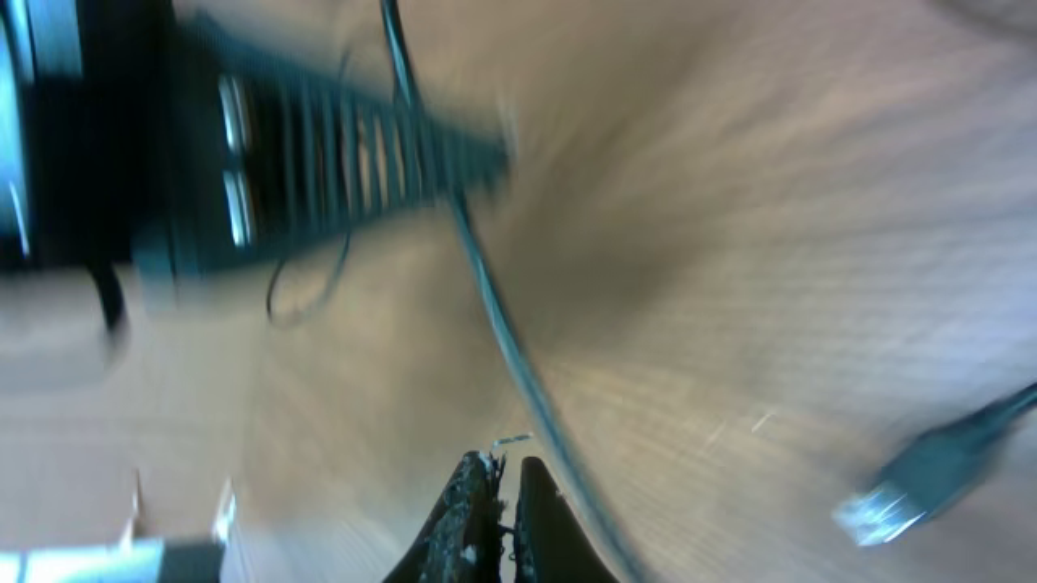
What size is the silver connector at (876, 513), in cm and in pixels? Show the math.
Real size ≈ 2.1 cm
Edges: (847, 535), (903, 494)
Apparent size = √((903 − 847)² + (535 − 494)²) = 69 px
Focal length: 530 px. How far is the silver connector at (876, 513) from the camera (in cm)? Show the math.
Distance = focal length × real size / apparent size = 530 × 2.1 / 69 = 16.1 cm
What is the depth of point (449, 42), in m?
0.434
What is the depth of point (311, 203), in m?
0.126
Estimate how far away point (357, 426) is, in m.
0.445
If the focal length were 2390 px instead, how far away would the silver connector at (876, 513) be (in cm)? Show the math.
Distance = focal length × real size / apparent size = 2390 × 2.1 / 69 = 72.7 cm
